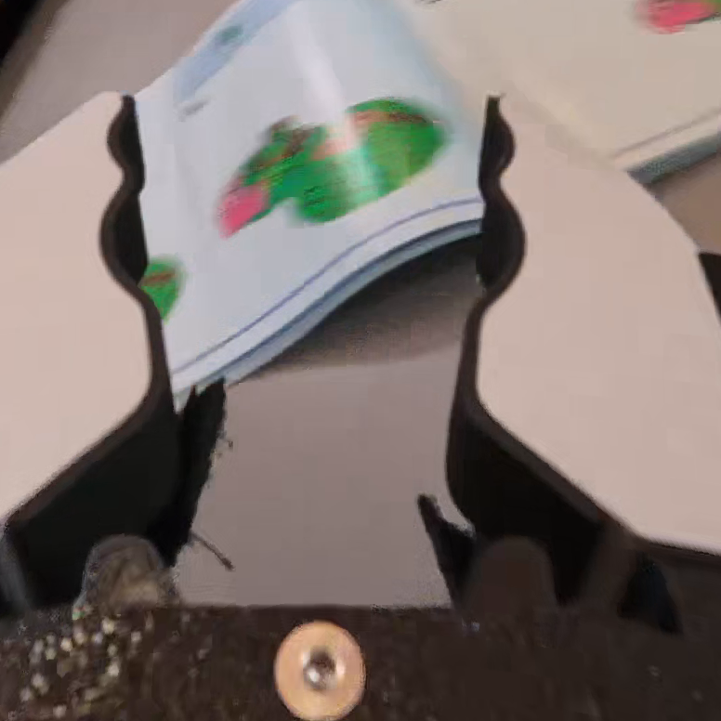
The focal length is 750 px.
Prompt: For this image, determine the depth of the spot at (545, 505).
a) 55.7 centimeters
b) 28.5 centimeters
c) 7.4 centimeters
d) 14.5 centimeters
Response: c) 7.4 centimeters

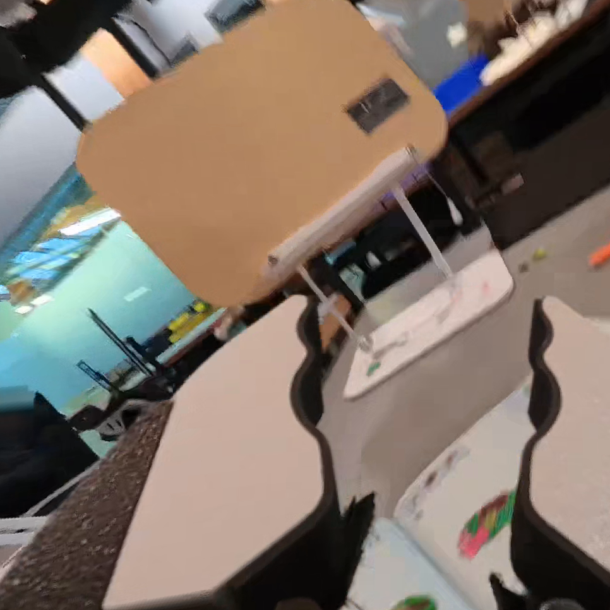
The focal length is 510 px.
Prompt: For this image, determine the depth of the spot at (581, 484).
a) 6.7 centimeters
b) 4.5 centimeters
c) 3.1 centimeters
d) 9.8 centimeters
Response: a) 6.7 centimeters

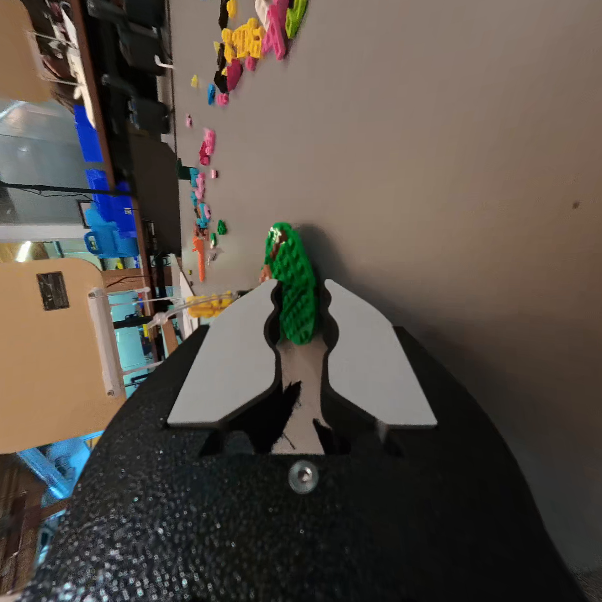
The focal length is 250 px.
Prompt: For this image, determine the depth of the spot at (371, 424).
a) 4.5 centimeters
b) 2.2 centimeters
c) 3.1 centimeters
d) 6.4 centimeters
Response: d) 6.4 centimeters

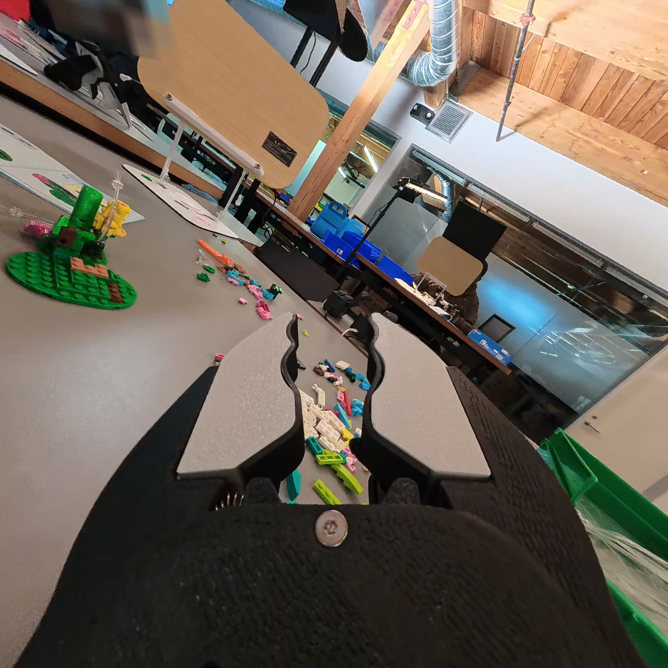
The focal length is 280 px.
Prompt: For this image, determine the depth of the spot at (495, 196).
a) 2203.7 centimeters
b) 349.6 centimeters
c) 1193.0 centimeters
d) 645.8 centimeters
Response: b) 349.6 centimeters

